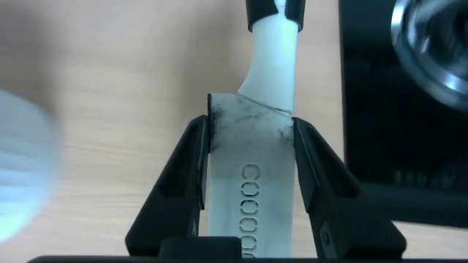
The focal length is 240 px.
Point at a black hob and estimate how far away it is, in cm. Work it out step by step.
Pixel: (406, 131)
Opposite edges: (343, 115), (459, 111)
Size in pixels = sqrt((459 - 343)^2 + (115 - 111)^2) = 116 px
Real size ≈ 15.2 cm
Depth = focal length * real size / size in pixels = 240 * 15.2 / 116 = 31.4 cm
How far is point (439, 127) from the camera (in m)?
0.308
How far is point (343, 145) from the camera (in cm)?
30.6
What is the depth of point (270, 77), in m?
0.127
